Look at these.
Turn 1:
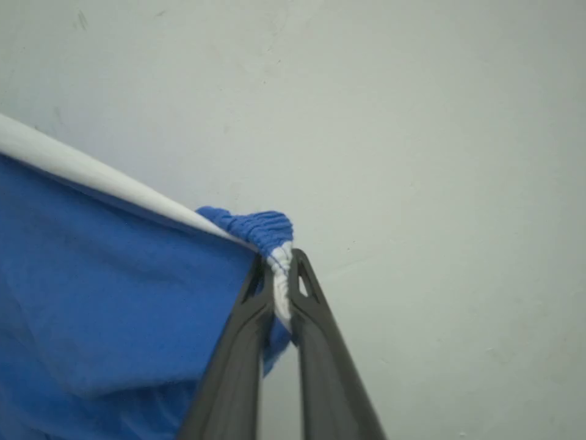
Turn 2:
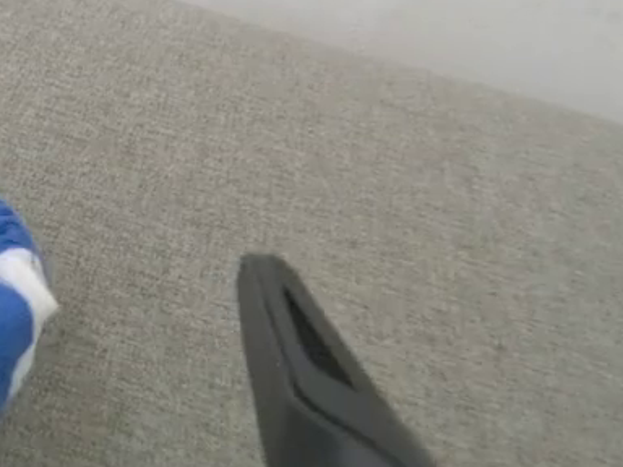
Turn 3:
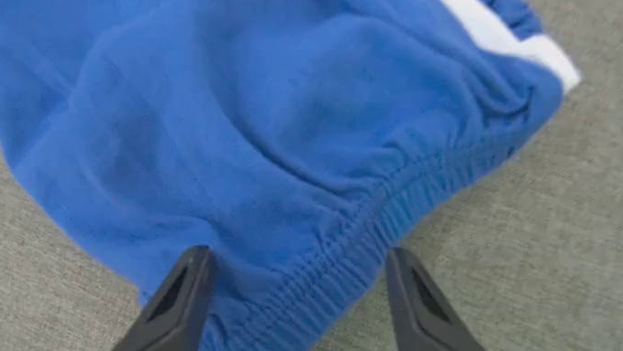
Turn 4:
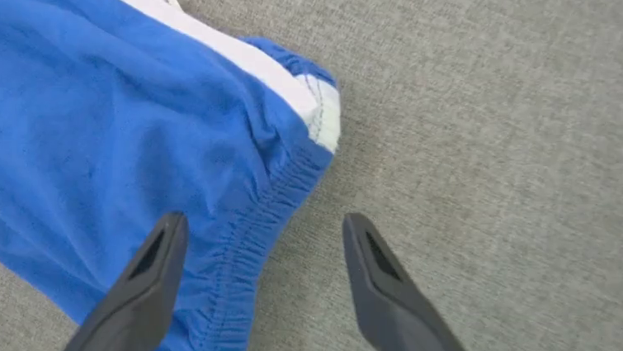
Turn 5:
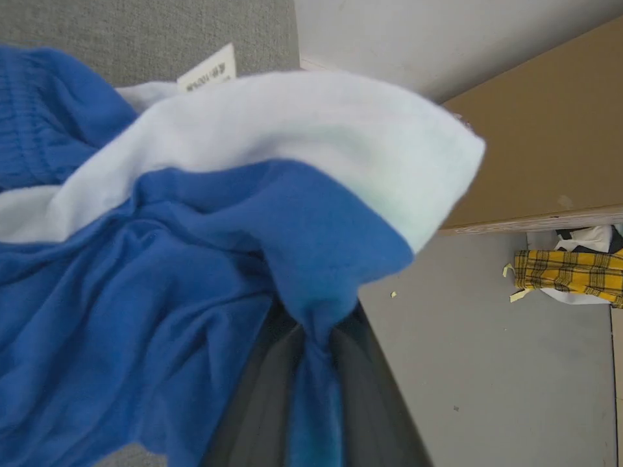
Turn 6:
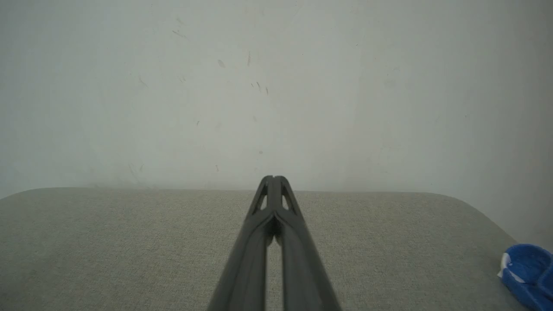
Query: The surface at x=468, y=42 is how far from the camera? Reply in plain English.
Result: Around 39.8 cm.
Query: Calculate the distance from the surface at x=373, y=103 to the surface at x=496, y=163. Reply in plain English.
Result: That's roughly 34.8 cm.
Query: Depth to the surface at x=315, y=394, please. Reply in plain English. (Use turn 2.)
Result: Its depth is about 8.7 cm.
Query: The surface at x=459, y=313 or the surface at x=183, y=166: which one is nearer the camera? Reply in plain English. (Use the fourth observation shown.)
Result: the surface at x=183, y=166
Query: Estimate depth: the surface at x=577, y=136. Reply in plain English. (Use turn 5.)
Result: 40.3 cm, roughly.
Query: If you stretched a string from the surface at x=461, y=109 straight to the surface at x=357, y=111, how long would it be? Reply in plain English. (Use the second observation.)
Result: Straight line: 4.8 cm.
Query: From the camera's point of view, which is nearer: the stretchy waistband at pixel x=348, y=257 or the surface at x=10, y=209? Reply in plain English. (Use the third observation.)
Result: Going with the stretchy waistband at pixel x=348, y=257.
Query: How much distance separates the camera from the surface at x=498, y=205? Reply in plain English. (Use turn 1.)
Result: Approximately 17.0 cm.
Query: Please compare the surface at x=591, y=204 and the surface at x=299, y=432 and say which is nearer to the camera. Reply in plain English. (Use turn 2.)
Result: The surface at x=299, y=432 is the nearer one.
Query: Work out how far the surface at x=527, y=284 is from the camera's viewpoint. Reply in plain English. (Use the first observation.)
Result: Approximately 17.2 cm.
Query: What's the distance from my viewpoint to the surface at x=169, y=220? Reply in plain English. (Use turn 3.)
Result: Somewhere near 12.2 cm.
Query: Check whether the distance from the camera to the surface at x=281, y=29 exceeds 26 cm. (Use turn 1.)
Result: No
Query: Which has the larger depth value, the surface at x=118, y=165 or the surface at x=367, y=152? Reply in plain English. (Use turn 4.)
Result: The surface at x=367, y=152 is farther.
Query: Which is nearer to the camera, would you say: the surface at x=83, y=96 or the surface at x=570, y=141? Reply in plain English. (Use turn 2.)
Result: The nearer one is the surface at x=83, y=96.
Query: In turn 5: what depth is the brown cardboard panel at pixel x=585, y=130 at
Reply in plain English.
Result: Somewhere near 39.7 cm.
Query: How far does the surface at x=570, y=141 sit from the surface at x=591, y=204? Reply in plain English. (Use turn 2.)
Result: Approximately 4.1 cm.
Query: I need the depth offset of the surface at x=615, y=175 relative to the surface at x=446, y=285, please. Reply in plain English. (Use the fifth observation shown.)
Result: Roughly -37.7 cm.
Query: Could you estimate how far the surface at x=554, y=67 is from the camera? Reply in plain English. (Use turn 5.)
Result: Estimated at 44.3 cm.
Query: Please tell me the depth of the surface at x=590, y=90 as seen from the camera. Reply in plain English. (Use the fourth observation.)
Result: The surface at x=590, y=90 sits about 16.9 cm away.
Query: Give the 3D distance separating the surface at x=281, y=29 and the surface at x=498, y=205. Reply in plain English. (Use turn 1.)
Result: About 16.2 cm.
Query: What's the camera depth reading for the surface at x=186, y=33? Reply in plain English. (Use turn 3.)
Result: About 12.3 cm.
